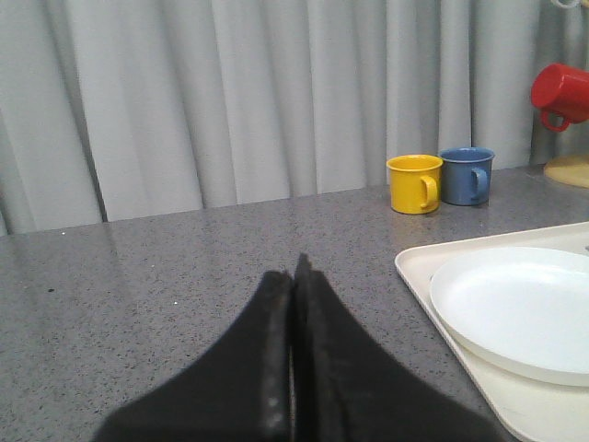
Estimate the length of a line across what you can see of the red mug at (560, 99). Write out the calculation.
Real size: about 10.2 cm
Edges: (560, 63), (560, 131)
Apparent size = 131 - 63 = 68 px
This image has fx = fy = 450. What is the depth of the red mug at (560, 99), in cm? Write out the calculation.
Depth = focal length * real size / apparent size = 450 * 10.2 / 68 = 67.5 cm
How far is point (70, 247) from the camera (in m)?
0.657
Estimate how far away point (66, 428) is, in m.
0.335
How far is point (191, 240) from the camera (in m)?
0.637
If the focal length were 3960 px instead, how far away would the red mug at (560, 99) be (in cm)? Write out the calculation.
Depth = focal length * real size / apparent size = 3960 * 10.2 / 68 = 594.0 cm
